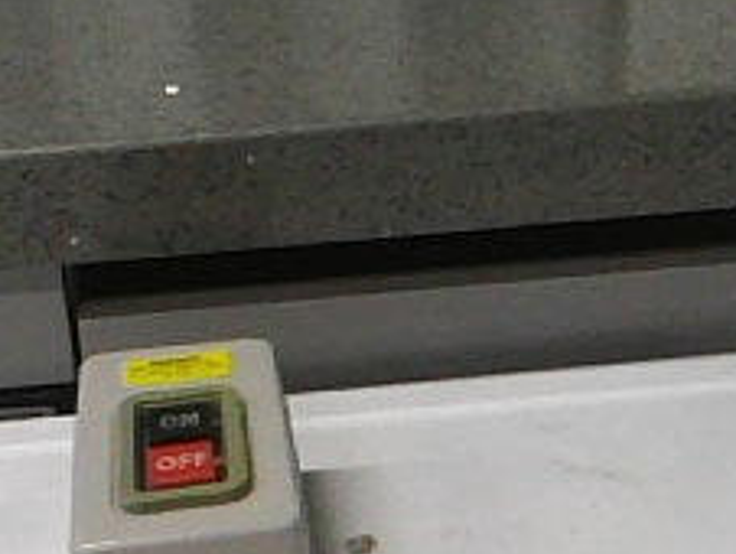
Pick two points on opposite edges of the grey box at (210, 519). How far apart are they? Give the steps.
Physical size ≈ 5.7 cm
Edges: (73, 535), (306, 508)
Size in the image = √((306 - 73)² + (535 - 508)²) = 235 px
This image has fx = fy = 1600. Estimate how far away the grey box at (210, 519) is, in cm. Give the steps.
Distance from the camera = focal length · physical size / size in the image = 1600 · 5.7 / 235 = 38.8 cm
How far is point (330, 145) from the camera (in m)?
0.500
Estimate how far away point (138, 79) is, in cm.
55.5
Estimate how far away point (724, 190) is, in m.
0.512
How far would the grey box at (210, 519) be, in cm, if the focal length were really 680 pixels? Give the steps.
Distance from the camera = focal length · physical size / size in the image = 680 · 5.7 / 235 = 16.5 cm
